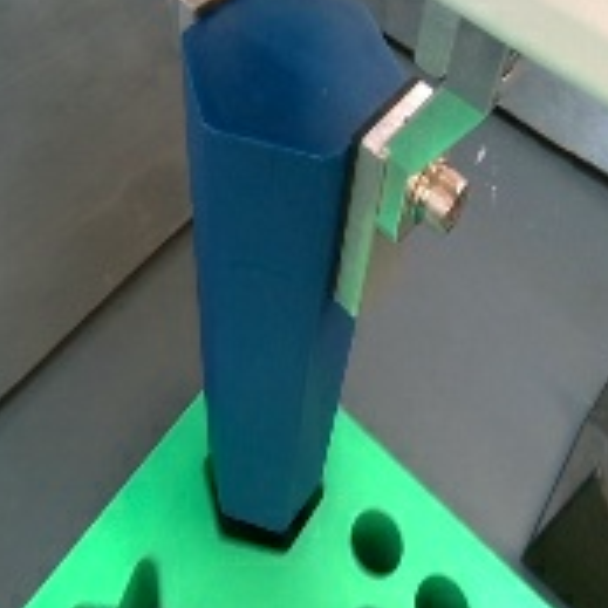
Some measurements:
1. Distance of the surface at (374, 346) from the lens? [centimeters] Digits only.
34.0
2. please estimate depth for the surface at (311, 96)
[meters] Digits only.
0.117
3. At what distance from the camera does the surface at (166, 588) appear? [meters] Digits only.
0.215
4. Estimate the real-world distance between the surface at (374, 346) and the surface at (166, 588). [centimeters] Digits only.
17.1
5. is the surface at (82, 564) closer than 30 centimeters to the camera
Yes.
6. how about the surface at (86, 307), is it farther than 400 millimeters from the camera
No.
